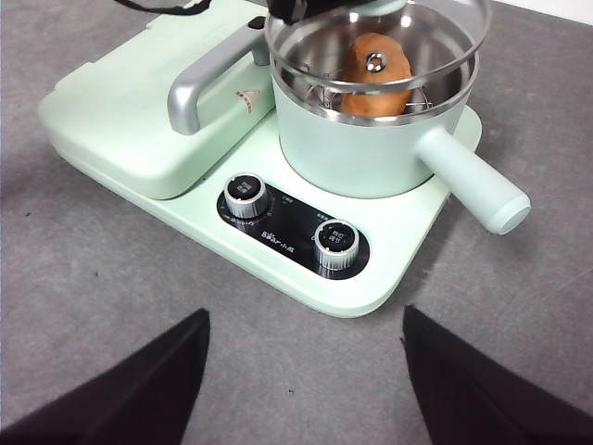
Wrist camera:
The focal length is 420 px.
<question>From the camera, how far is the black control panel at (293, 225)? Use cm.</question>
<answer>Seen from the camera, the black control panel at (293, 225) lies at a depth of 33.2 centimetres.</answer>
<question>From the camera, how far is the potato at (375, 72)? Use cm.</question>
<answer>Seen from the camera, the potato at (375, 72) lies at a depth of 31.5 centimetres.</answer>
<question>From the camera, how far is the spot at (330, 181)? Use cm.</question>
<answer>Seen from the camera, the spot at (330, 181) lies at a depth of 34.0 centimetres.</answer>
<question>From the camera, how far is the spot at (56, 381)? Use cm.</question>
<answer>Seen from the camera, the spot at (56, 381) lies at a depth of 32.1 centimetres.</answer>
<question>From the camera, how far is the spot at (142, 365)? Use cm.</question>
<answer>Seen from the camera, the spot at (142, 365) lies at a depth of 8.8 centimetres.</answer>
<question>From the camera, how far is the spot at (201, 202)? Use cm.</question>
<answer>Seen from the camera, the spot at (201, 202) lies at a depth of 34.8 centimetres.</answer>
